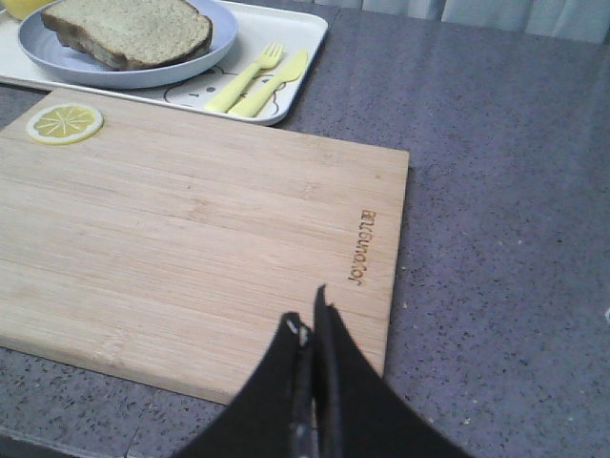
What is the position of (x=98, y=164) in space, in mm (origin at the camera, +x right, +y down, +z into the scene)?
(-158, -41, 367)

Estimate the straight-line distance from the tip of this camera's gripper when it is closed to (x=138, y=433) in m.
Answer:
0.169

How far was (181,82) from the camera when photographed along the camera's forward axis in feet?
1.615

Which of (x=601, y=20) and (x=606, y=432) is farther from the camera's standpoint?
(x=601, y=20)

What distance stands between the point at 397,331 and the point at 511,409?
7.3 cm

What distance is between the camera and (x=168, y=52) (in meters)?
0.454

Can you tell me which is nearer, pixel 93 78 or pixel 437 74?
pixel 93 78

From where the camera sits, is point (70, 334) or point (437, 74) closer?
point (70, 334)

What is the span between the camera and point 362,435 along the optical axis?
0.215 ft

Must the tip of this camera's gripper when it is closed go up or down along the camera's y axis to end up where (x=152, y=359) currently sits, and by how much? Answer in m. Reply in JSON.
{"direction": "down", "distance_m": 0.044}

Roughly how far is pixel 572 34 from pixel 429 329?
0.566 meters

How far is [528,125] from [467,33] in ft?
0.752

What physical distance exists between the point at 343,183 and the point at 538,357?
17.6cm

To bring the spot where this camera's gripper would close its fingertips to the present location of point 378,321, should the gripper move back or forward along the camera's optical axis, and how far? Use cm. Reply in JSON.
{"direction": "forward", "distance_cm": 16.0}

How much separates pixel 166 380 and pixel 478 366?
0.177 m

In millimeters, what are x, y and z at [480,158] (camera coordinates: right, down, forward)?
(164, -54, 432)

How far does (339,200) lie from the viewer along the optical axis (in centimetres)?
35.2

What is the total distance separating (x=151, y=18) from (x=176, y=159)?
7.30 inches

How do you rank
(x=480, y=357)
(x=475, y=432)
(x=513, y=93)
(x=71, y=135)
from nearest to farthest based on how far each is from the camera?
(x=475, y=432)
(x=480, y=357)
(x=71, y=135)
(x=513, y=93)

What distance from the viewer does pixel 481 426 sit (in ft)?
0.825

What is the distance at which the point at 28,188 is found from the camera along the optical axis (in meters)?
0.343

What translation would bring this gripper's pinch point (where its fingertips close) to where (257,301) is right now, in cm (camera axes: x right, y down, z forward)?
(-3.0, 1.8, 16.6)

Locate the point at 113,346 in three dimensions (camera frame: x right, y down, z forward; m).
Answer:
(-0.102, 0.070, 0.257)

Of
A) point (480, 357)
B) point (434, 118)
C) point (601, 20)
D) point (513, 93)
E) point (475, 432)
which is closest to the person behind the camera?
point (475, 432)

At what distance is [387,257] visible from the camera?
31.4 centimetres

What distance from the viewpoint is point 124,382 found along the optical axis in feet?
0.851

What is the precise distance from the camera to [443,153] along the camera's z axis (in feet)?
1.429
